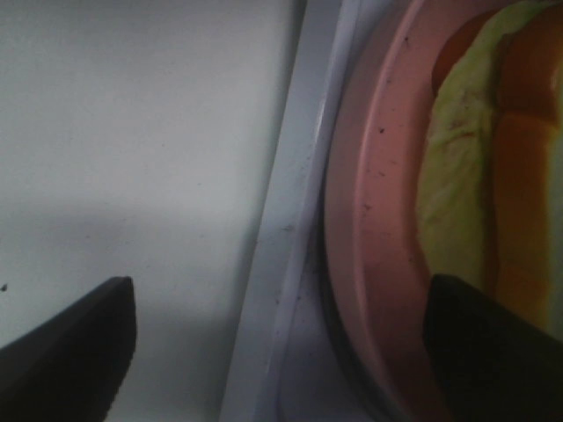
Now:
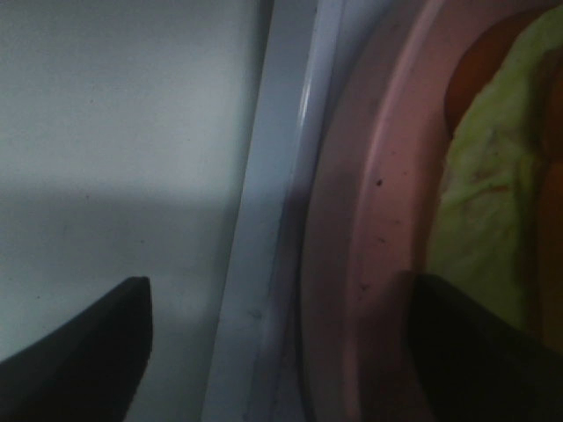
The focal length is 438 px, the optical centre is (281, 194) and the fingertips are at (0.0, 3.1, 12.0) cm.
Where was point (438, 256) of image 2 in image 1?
[425, 187]
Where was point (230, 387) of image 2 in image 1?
[267, 285]
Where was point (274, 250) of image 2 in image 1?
[303, 179]
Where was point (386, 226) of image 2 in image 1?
[386, 164]
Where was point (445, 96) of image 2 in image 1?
[433, 69]
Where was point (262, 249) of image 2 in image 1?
[294, 179]
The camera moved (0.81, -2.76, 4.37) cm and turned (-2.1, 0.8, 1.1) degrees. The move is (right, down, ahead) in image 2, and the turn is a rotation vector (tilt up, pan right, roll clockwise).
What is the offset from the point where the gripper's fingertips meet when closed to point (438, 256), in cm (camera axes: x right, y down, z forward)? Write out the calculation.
In image 1: (425, 187)
Lens distortion: small
With the camera's turn undone = (425, 187) rotated by (2.1, -0.8, -1.1) degrees = (418, 168)
Disparity in y = 168 - 256 = -88 px
Pixels from centre = 168 - 194 = -26 px
Depth = (focal length * move down - pixels from centre * move ahead) / disparity = (438 * (-2.76) - (-26) * 4.37) / (-88) = (-1208.88 - (-113.62)) / (-88) = -1095.26 / (-88) = 12.4 cm
Right of the camera = (x - centre x) * depth / focal length = (438 - 281) * 12.4 / 438 = 4.4 cm
Down from the camera = (y - centre y) * depth / focal length = (256 - 194) * 12.4 / 438 = 1.8 cm
Offset = (right, down, depth) - fingertips = (4.4, 1.8, 12.4) - (0.0, 3.1, 12.0) = (4.4, -1.3, 0.4) cm
Between the fingers? maybe
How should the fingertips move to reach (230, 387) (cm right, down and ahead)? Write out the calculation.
In image 1: (267, 285)
Lens distortion: small
With the camera's turn undone = (267, 285) rotated by (2.1, -0.8, -1.1) degrees = (263, 269)
Disparity in y = 269 - 387 = -118 px
Pixels from centre = 269 - 194 = 75 px
Depth = (focal length * move down - pixels from centre * move ahead) / disparity = (438 * (-2.76) - 75 * 4.37) / (-118) = (-1208.88 - 327.75) / (-118) = -1536.63 / (-118) = 13.0 cm
Right of the camera = (x - centre x) * depth / focal length = (230 - 281) * 13.0 / 438 = -1.5 cm
Down from the camera = (y - centre y) * depth / focal length = (387 - 194) * 13.0 / 438 = 5.7 cm
Offset = (right, down, depth) - fingertips = (-1.5, 5.7, 13.0) - (0.0, 3.1, 12.0) = (-1.5, 2.6, 1.0) cm
Between the fingers? no
